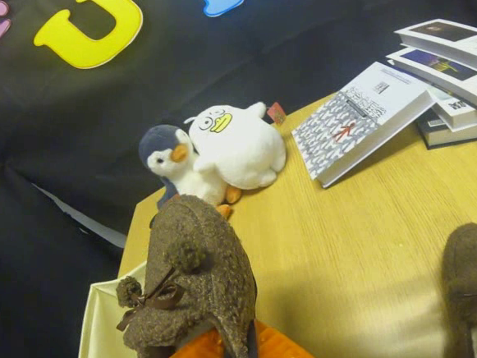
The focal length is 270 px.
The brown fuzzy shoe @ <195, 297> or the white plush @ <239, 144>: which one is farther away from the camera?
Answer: white plush
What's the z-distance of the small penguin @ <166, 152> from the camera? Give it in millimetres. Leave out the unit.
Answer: 444
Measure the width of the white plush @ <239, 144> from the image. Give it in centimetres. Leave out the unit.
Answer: 15.9
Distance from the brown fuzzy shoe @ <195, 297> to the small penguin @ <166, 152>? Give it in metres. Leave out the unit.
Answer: 0.377
